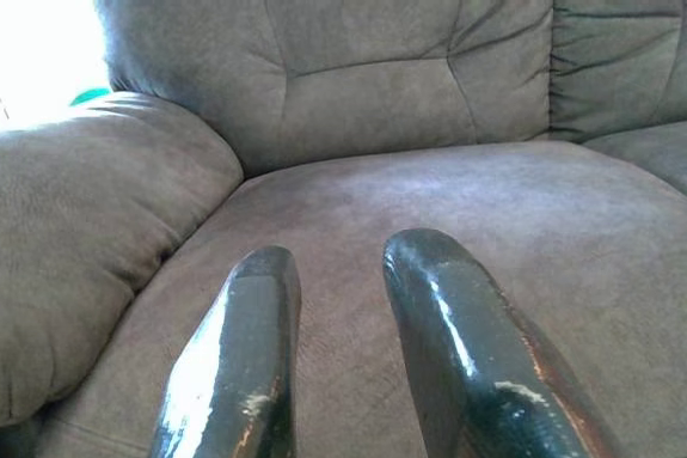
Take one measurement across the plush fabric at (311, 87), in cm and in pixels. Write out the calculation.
Physical span ≈ 63.0 cm
Edges: (115, 87), (547, 87)
Apparent span = 547 - 115 = 432 px
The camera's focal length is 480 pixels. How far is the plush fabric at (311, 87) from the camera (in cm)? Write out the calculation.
Distance from the camera = focal length × physical span / apparent span = 480 × 63.0 / 432 = 70.0 cm
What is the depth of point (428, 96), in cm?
65.0
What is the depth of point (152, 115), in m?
0.630
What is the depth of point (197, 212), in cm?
53.3
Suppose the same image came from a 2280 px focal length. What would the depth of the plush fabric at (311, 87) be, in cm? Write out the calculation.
Distance from the camera = focal length × physical span / apparent span = 2280 × 63.0 / 432 = 332.5 cm
